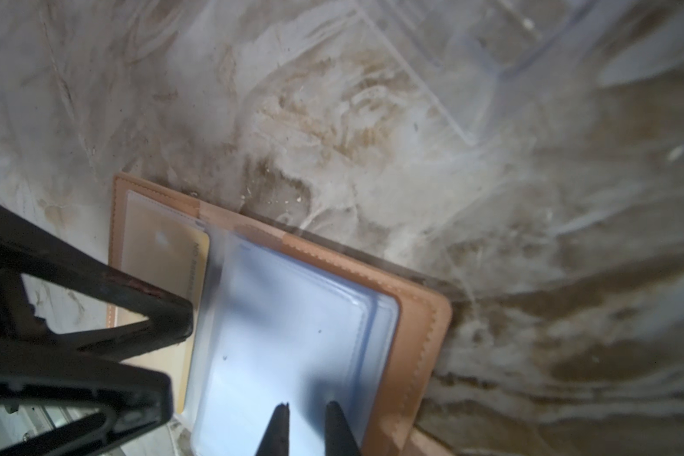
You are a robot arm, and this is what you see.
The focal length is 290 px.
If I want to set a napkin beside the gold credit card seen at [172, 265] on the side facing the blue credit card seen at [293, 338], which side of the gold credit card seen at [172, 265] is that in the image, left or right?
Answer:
right
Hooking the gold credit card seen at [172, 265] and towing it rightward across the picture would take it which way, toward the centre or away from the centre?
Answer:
toward the centre
